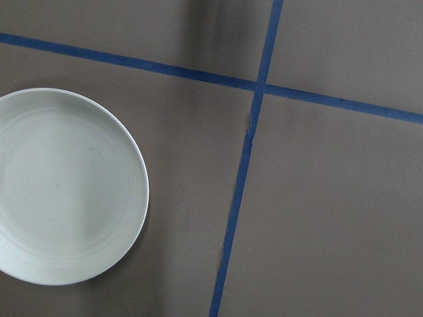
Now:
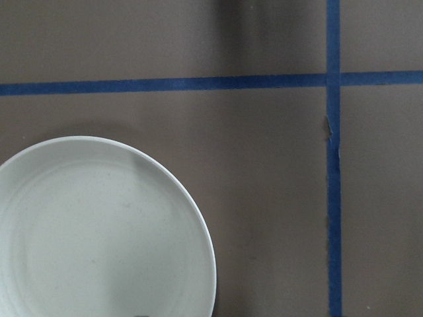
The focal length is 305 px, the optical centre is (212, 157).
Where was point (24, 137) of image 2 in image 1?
[15, 79]
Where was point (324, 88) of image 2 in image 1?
[253, 92]
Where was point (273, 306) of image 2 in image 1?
[186, 239]
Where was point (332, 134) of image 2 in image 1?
[250, 126]
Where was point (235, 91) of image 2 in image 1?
[188, 80]
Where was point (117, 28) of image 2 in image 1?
[106, 9]
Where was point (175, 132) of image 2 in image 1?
[137, 101]
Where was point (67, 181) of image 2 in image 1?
[46, 122]
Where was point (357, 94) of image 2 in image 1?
[273, 102]
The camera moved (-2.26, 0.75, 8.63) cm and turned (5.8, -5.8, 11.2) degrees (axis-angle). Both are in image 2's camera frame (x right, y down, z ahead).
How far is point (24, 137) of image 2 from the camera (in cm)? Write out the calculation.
Same point in image 1: (15, 79)
Lens distortion: small
Corrected for the turn = (15, 79) rotated by (-5.8, 5.8, -11.2) degrees = (51, 148)
Disparity in x = 51 - 24 = 27 px
Pixels from centre = 51 - 212 = -161 px
Depth = (focal length · move right - pixels from centre · move ahead) / disparity = (305 · (-2.26) - (-161) · 8.63) / 27 = (-689.3 - (-1389.43)) / 27 = 700.13 / 27 = 25.9 cm
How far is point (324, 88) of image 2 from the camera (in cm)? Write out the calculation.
Same point in image 1: (253, 92)
Lens distortion: small
Corrected for the turn = (253, 92) rotated by (-5.8, 5.8, -11.2) degrees = (273, 113)
Disparity in x = 273 - 324 = -51 px
Pixels from centre = 273 - 212 = 61 px
Depth = (focal length · move right - pixels from centre · move ahead) / disparity = (305 · (-2.26) - 61 · 8.63) / (-51) = (-689.3 - 526.43) / (-51) = -1215.73 / (-51) = 23.8 cm
